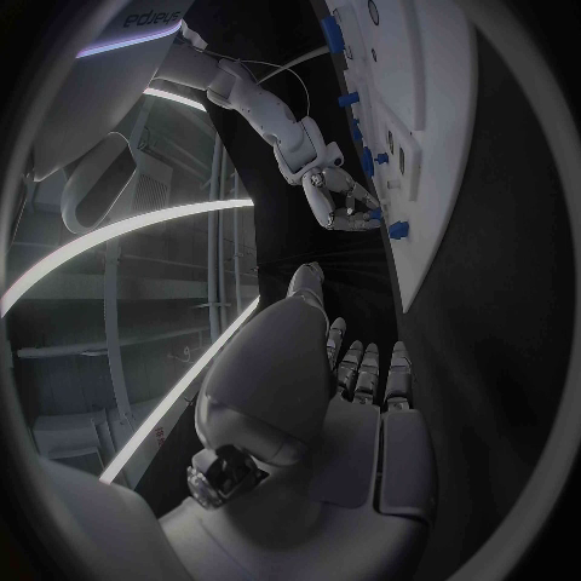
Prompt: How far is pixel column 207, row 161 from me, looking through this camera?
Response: I'd estimate 8.1 feet.

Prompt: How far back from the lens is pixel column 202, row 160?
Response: Pixel column 202, row 160 sits about 7.8 feet away.

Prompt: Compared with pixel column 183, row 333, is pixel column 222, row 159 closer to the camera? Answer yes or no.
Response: No.

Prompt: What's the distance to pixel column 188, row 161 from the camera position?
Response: It's about 7.0 feet away.

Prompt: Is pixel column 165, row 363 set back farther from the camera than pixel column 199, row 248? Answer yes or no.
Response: No.

